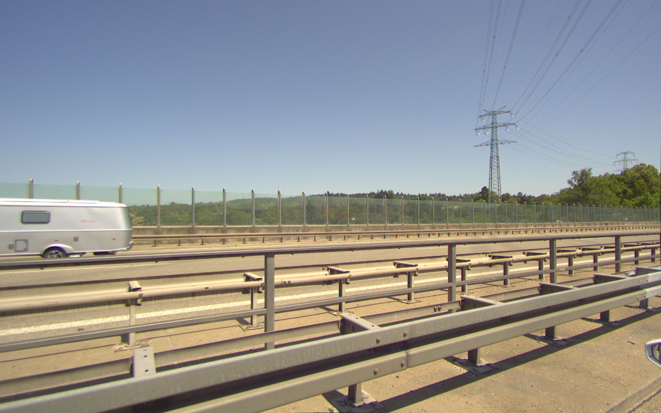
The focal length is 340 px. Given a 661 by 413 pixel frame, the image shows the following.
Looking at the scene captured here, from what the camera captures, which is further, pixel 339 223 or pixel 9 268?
pixel 339 223

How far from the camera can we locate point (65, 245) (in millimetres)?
11783

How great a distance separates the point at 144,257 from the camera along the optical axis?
13.1 m

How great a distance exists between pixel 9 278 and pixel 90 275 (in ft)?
5.99

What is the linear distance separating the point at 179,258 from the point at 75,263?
3.19 meters

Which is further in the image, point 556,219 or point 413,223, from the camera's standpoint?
point 556,219

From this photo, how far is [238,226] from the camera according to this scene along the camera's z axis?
76.8 feet

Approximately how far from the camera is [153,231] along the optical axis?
13.2m

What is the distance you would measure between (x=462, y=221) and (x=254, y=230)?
22.7 m

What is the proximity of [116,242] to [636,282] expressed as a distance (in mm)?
14483

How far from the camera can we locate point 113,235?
1252 centimetres

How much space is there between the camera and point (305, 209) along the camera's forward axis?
26240 mm

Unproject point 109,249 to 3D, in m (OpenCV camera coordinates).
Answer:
(-8.75, 1.52, 13.27)

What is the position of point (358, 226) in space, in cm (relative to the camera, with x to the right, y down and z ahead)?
(216, 141, 2857)

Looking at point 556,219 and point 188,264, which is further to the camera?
point 556,219

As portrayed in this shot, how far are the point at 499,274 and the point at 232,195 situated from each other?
19.2 m

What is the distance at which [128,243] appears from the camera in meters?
12.8

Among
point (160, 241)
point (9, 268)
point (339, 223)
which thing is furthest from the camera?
point (339, 223)

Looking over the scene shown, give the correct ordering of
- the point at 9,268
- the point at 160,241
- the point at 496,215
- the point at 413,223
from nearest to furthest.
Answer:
the point at 9,268
the point at 160,241
the point at 413,223
the point at 496,215

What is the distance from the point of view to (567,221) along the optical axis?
4693 cm

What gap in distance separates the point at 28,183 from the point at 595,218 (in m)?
65.3

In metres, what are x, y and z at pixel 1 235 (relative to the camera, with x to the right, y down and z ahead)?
(-10.93, 0.85, 11.18)

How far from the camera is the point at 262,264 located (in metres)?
11.3
